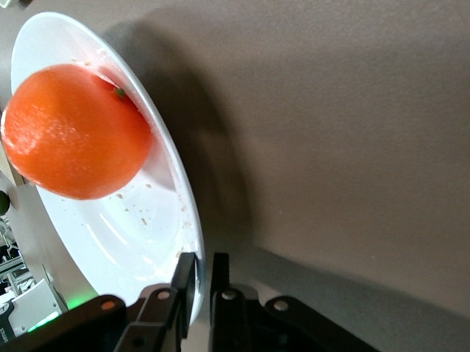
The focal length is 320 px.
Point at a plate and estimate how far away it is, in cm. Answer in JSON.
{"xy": [160, 229], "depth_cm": 21.9}
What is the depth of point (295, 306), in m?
0.109
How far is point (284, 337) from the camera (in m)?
0.102
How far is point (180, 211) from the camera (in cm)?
19.3
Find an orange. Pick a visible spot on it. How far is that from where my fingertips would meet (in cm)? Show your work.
Where the fingertips would meet: at (205, 272), depth ~ 16.4 cm
Orange: at (75, 133), depth ~ 14.9 cm
Forward = object depth - fingertip depth = 14.9 - 16.4 = -1.5 cm
Right of the fingertips ~ -6.1 cm
Down from the fingertips ~ -7.2 cm
Straight-line distance = sqrt(forward**2 + right**2 + down**2) = sqrt((-1.5)**2 + (-6.1)**2 + (-7.2)**2) = 9.6 cm
